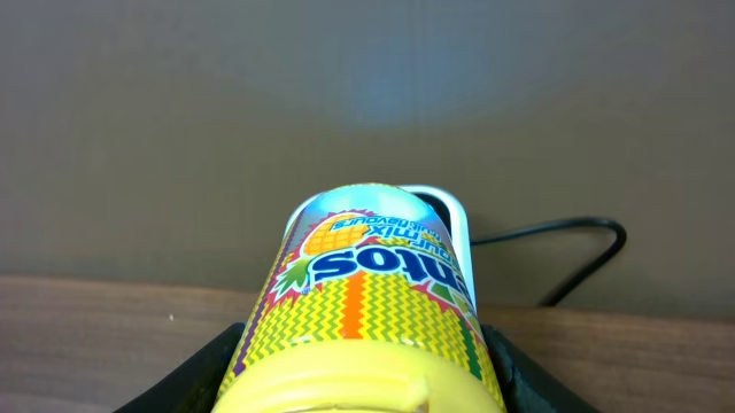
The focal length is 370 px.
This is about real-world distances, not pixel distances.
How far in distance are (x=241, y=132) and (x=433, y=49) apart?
12.4 cm

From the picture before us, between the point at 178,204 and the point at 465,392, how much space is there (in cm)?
26.4

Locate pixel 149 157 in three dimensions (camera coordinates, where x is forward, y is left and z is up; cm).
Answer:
(25.7, 14.9, 3.3)

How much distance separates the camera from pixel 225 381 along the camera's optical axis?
0.227ft

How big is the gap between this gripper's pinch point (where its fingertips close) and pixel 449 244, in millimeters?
40

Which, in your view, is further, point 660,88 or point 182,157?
point 182,157

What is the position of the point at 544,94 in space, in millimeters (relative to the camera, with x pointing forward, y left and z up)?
(181, -88, 54)

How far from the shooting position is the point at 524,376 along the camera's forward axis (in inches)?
2.60

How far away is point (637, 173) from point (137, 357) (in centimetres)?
31.6

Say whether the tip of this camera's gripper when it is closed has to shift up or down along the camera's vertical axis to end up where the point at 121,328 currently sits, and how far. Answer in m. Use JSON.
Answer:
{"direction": "down", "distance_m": 0.055}

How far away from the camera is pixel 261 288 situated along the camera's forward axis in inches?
11.68

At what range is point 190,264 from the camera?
30.4 centimetres

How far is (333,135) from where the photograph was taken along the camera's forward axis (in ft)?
0.715

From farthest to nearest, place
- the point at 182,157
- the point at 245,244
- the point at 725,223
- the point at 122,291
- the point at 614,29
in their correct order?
the point at 122,291 > the point at 245,244 > the point at 182,157 > the point at 725,223 > the point at 614,29

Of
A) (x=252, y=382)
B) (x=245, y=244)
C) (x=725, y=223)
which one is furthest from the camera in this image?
(x=245, y=244)

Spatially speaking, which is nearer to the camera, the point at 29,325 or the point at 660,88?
the point at 660,88

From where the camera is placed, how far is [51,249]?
0.336 m

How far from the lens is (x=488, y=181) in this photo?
21.1cm

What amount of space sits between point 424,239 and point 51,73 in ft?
0.913

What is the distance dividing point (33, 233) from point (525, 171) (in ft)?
1.338

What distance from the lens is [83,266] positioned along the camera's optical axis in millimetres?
339

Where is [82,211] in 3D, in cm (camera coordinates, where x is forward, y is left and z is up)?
(30.2, 23.1, -0.5)

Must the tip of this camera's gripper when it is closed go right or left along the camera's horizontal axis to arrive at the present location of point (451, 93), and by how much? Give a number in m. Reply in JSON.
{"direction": "right", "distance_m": 0.045}

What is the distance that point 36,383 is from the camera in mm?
236

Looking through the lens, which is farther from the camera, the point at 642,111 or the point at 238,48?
the point at 238,48

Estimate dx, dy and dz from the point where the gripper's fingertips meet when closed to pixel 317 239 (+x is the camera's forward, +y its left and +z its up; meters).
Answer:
(0.000, 0.012, 0.026)

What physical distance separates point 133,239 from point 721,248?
1.302 ft
